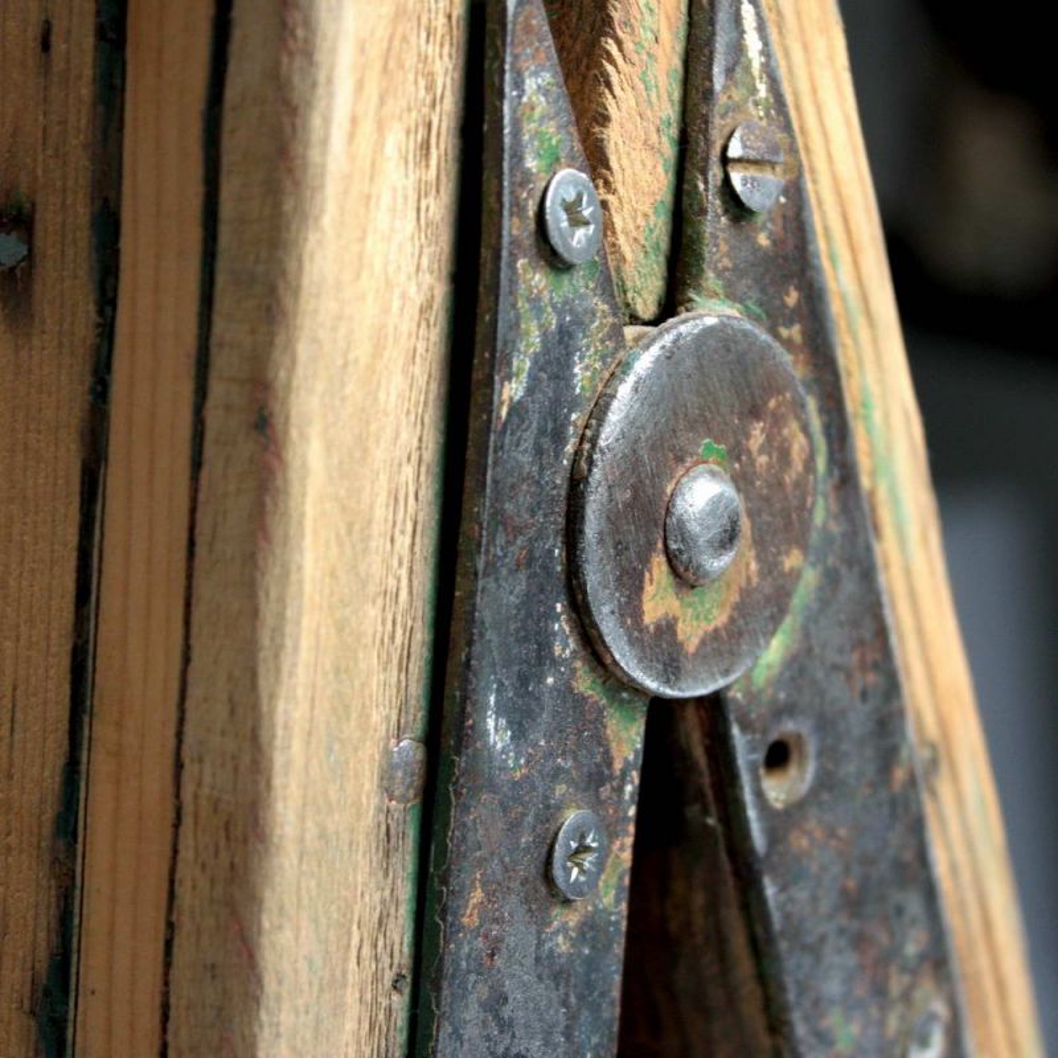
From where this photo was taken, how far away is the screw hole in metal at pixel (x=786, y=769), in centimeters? 20.0
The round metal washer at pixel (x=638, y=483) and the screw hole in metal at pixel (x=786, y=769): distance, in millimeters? 37
